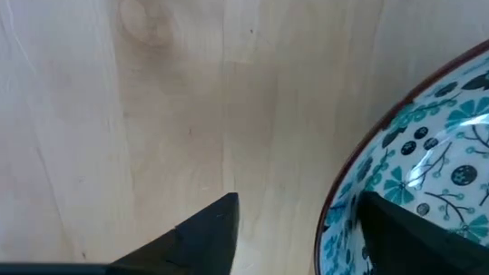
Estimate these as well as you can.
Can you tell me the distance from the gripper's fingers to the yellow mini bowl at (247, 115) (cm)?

I don't see a yellow mini bowl.

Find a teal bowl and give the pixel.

(442, 196)

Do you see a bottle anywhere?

No

